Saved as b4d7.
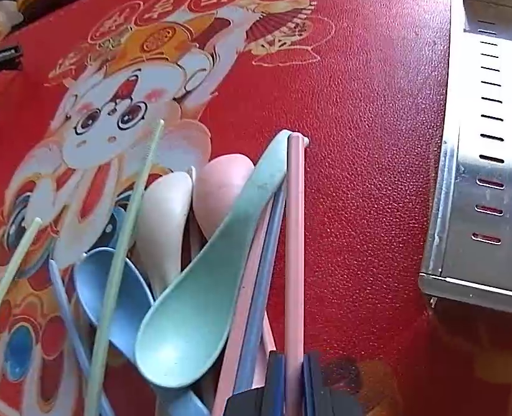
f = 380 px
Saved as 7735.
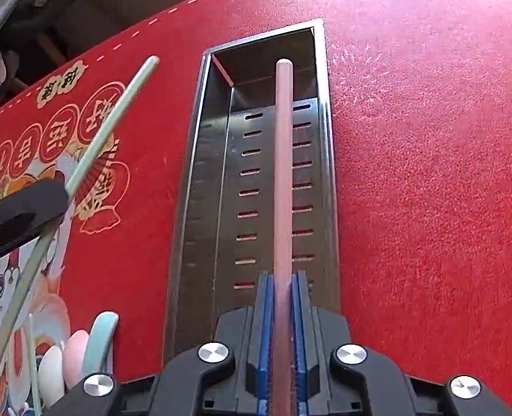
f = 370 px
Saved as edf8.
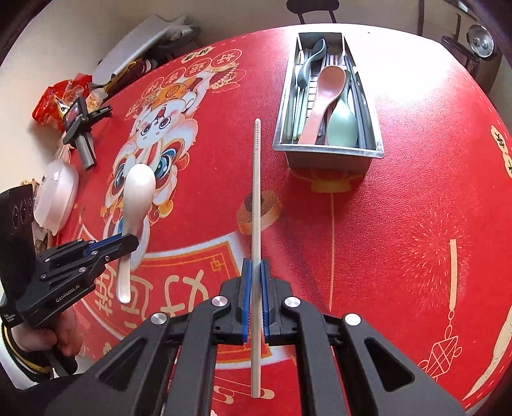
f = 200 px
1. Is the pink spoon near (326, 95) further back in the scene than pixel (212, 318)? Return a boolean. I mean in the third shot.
True
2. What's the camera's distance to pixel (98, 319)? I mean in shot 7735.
About 252 mm.
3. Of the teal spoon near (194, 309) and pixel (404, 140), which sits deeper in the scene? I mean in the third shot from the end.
Pixel (404, 140).
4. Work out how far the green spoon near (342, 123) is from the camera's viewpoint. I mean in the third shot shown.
About 171 mm.
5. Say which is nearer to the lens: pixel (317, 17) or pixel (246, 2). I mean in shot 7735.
Pixel (317, 17).
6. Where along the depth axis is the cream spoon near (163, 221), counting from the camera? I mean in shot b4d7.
About 199 mm.
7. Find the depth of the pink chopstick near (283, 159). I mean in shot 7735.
About 148 mm.
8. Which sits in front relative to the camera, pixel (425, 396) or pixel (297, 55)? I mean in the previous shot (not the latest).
Pixel (425, 396).
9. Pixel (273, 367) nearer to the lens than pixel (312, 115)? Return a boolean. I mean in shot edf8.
True
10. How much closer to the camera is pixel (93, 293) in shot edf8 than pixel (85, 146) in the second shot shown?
120 mm.
